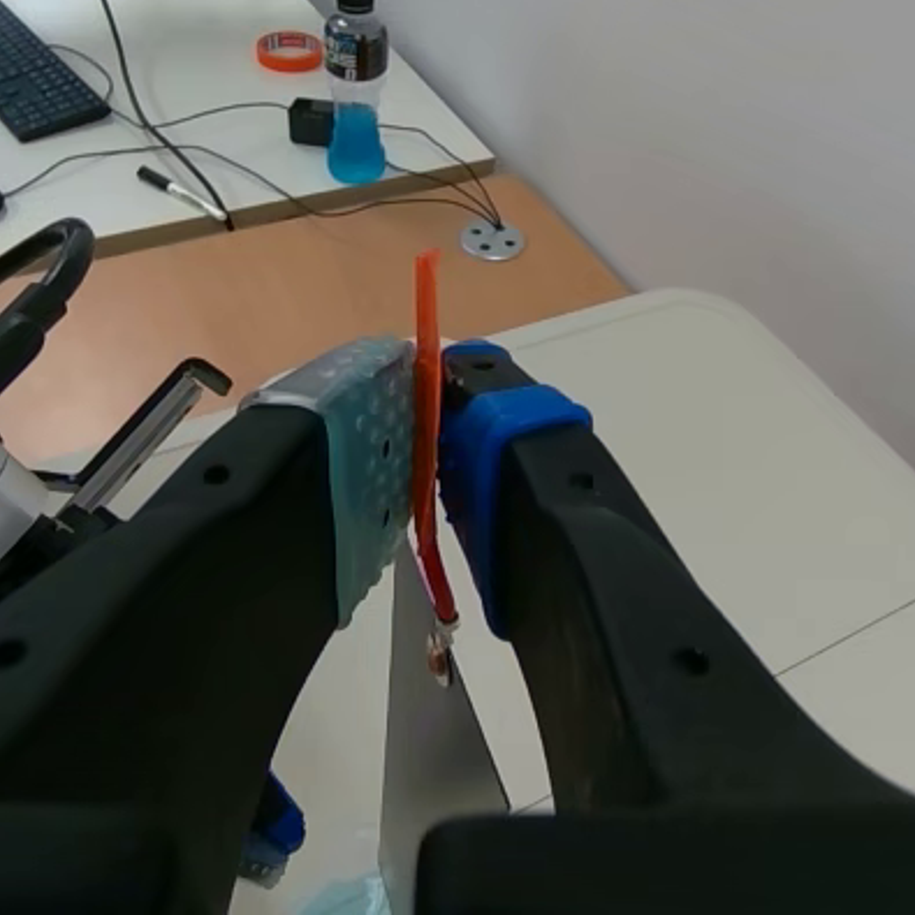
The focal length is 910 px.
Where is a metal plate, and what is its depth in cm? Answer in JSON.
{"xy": [482, 242], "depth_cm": 101.7}
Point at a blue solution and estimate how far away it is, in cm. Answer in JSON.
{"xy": [353, 160], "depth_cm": 106.0}
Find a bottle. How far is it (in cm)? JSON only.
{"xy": [353, 33], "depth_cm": 94.1}
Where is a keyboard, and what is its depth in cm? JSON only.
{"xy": [24, 82], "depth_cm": 111.7}
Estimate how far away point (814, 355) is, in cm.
78.3
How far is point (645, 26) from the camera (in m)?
0.851
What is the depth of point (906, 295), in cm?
68.1
